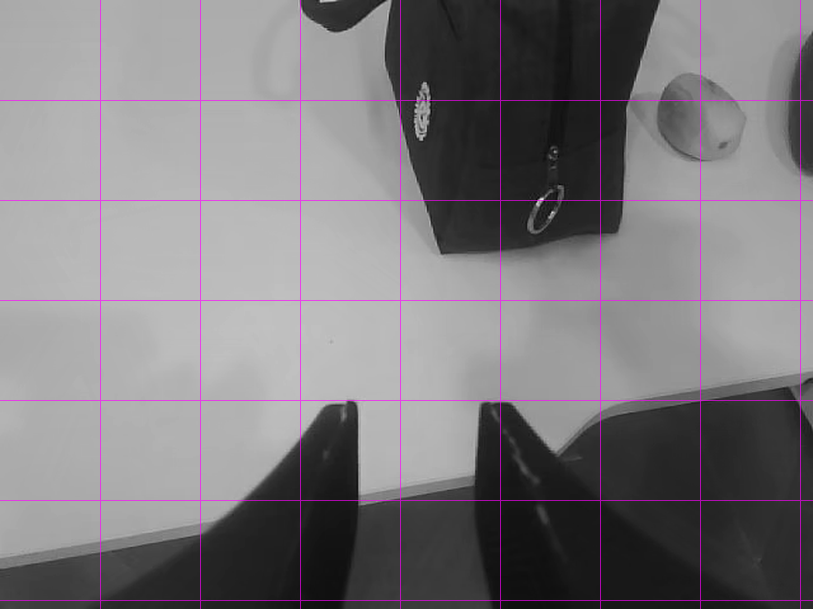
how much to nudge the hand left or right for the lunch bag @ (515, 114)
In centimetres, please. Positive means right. 4.9
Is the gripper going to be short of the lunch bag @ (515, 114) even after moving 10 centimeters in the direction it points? yes
